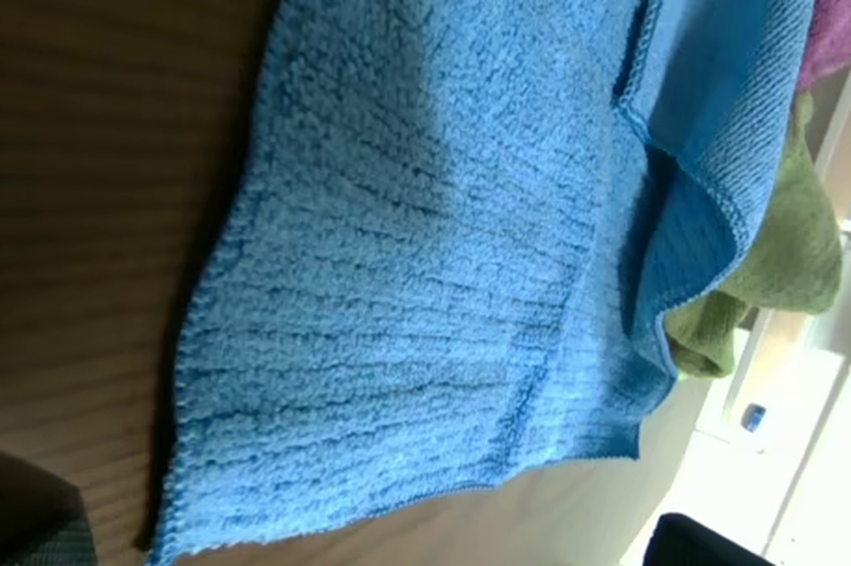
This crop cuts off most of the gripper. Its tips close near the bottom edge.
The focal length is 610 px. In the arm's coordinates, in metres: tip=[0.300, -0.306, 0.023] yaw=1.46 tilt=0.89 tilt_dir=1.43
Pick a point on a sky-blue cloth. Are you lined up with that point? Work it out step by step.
Sky-blue cloth: pixel (503, 194)
Where the gripper would land if lowered vertically: (233, 462)
Error right in the picture ≈ 0.093 m
Error up in the picture ≈ 0.032 m
Picture right, in the arm's axes = (cos(yaw), sin(yaw)) = (cos(1.46), sin(1.46)) = (0.111, 0.994)
Picture up, in the arm's axes = (-sin(yaw), cos(yaw)) = (-0.994, 0.111)
Move = error right · picture right + error up · picture up = 0.093 · (0.111, 0.994) + 0.032 · (-0.994, 0.111) = (-0.021, 0.096) m
Target = tip + move = (0.300, -0.306) + (-0.021, 0.096) = (0.279, -0.210) m
Length of the move = √((-0.021)² + 0.096²) = 0.098 m
Lined up (within 0.02 m)? 0.098 ≥ 0.02, so no
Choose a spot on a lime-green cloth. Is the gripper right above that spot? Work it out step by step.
Lime-green cloth: pixel (786, 278)
Where the gripper would land if lowered vertically: (233, 462)
Error right in the picture ≈ 0.344 m
Error up in the picture ≈ -0.055 m, after correcting for the viewing angle (in raw pixels, the point is above the landing spot)
Picture right, in the arm's axes = (cos(yaw), sin(yaw)) = (cos(1.46), sin(1.46)) = (0.111, 0.994)
Picture up, in the arm's axes = (-sin(yaw), cos(yaw)) = (-0.994, 0.111)
Move = error right · picture right + error up · picture up = 0.344 · (0.111, 0.994) + (-0.055) · (-0.994, 0.111) = (0.093, 0.336) m
Target = tip + move = (0.300, -0.306) + (0.093, 0.336) = (0.393, 0.030) m
Length of the move = √(0.093² + 0.336²) = 0.349 m
Lined up (within 0.02 m)? 0.349 ≥ 0.02, so no
